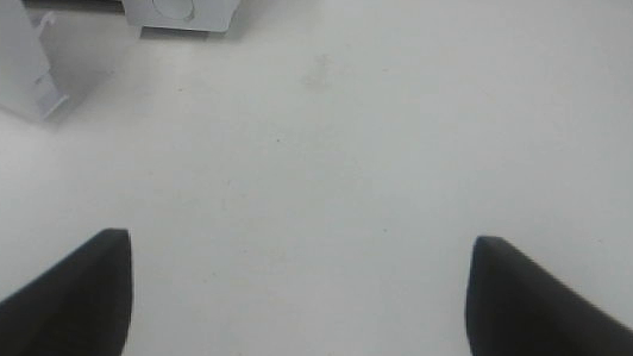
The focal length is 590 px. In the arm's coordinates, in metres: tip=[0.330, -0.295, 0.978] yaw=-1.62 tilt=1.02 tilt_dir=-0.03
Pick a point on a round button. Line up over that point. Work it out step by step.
Round button: at (171, 1)
Spot straight below the gripper: below the image
Offset right in the image ≈ -0.111 m
Offset up in the image ≈ 0.343 m
Image right, in the arm's axes = (cos(yaw), sin(yaw)) = (cos(-1.62), sin(-1.62)) = (-0.049, -0.999)
Image up, in the arm's axes = (-sin(yaw), cos(yaw)) = (0.999, -0.049)
Move = offset right × image right + offset up × image up = -0.111 × (-0.049, -0.999) + 0.343 × (0.999, -0.049) = (0.348, 0.094) m
Goal = tip + move = (0.330, -0.295) + (0.348, 0.094) = (0.678, -0.201) m
Length of the move = √(0.348² + 0.094²) = 0.360 m
Lined up to begin with (within 0.02 m)? 0.360 ≥ 0.02, so no
